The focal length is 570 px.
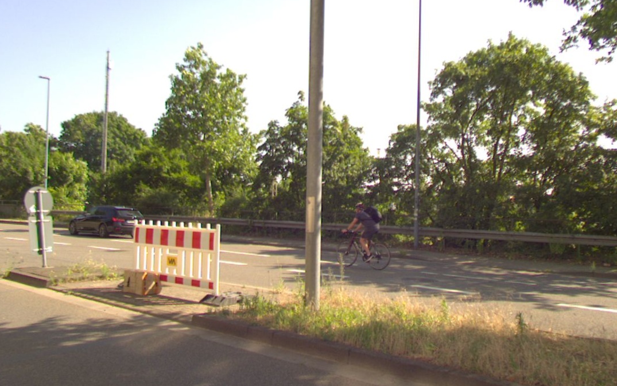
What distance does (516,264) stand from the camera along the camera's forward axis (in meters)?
16.7

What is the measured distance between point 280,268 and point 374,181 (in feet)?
41.8

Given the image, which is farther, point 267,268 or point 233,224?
point 233,224

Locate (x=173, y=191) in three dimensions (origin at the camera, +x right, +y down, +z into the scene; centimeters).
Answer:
(-824, -10, 3485)

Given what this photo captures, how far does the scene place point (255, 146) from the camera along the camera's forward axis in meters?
33.1

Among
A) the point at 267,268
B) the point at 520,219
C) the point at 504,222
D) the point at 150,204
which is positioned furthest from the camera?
the point at 150,204

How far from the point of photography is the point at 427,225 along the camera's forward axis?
71.3ft

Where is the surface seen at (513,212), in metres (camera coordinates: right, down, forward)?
(7.54, 0.68, 21.01)

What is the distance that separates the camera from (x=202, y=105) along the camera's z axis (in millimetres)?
30695

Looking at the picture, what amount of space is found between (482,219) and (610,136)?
20.3 feet

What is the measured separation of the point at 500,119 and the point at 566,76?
3184 millimetres

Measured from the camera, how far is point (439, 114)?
2294 centimetres

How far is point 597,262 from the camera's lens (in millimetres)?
16379

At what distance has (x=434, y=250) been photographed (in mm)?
19985

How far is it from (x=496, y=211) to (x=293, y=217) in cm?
978

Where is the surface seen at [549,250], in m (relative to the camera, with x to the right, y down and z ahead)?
(7.69, 1.78, 18.28)

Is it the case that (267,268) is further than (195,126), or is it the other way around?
(195,126)

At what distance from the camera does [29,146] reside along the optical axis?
45498mm

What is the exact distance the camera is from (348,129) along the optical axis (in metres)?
27.2

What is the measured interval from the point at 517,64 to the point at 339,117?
11306mm

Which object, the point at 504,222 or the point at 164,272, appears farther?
the point at 504,222

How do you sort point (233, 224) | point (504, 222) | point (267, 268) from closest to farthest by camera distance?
point (267, 268) < point (504, 222) < point (233, 224)

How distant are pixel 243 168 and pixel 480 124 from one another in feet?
51.2
